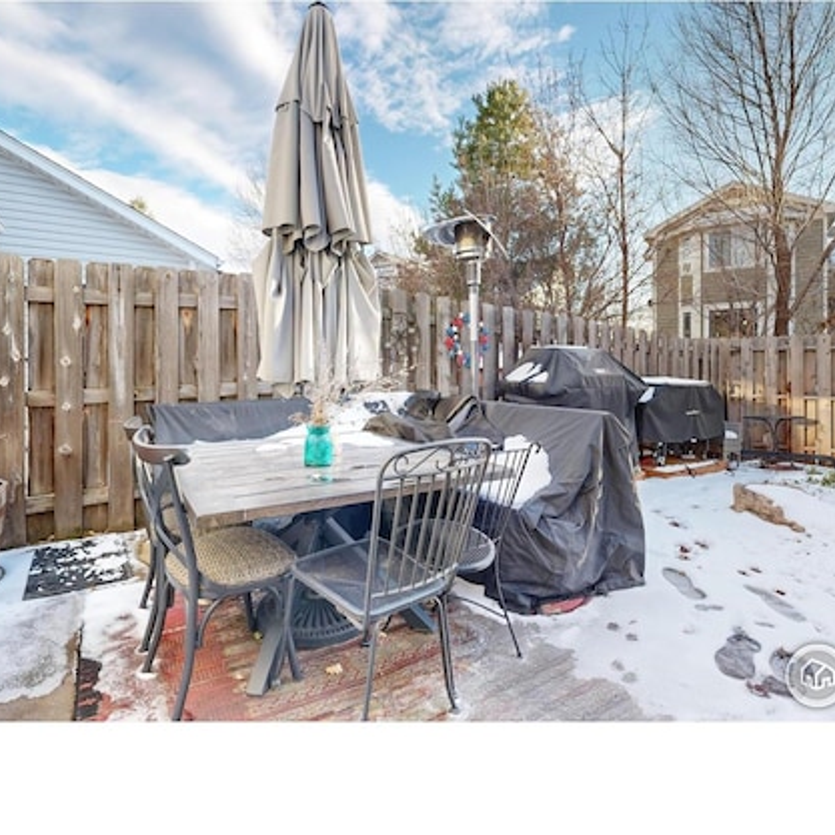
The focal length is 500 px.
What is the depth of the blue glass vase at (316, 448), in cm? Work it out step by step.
Opposite edges: (319, 423), (319, 468)
Actual size ≈ 20.5 cm
Apparent size = 468 - 423 = 45 px
Distance from the camera = focal length * actual size / apparent size = 500 * 20.5 / 45 = 227.8 cm
